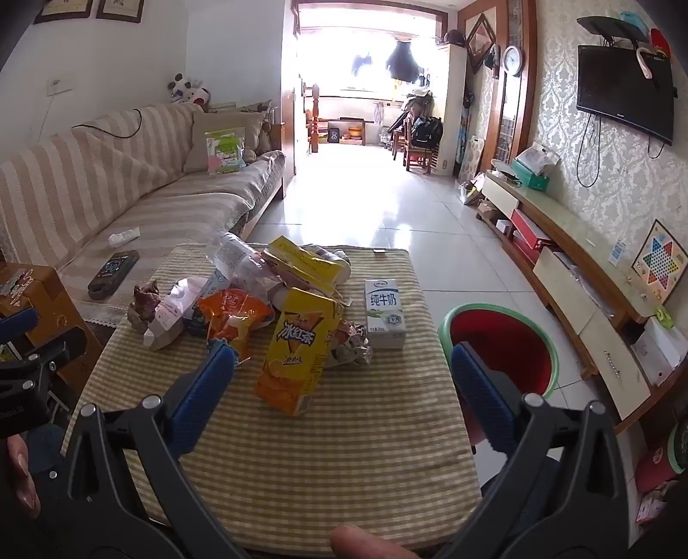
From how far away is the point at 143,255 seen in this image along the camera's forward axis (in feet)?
2.01

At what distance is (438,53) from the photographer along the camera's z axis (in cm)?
229.1

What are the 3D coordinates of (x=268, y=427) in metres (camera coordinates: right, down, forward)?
(-0.083, 0.179, 0.254)

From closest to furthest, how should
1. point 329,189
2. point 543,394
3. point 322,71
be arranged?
point 543,394
point 329,189
point 322,71

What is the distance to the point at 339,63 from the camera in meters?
3.24

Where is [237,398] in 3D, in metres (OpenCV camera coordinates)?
(-0.129, 0.158, 0.278)

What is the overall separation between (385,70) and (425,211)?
288.6 centimetres

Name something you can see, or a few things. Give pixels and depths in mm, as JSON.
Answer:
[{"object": "red bin", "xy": [501, 344], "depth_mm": 481}]

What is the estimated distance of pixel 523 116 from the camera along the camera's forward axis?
1463 mm

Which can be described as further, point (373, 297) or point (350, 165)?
point (350, 165)

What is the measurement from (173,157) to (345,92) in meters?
3.52

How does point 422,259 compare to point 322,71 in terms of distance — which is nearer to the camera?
point 422,259

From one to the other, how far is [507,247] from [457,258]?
43.1cm

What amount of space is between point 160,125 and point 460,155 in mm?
3017

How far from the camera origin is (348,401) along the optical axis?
28.9cm

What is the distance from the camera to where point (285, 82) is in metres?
1.70

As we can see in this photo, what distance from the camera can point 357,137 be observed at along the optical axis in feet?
13.99

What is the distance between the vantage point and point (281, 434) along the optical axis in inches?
9.77
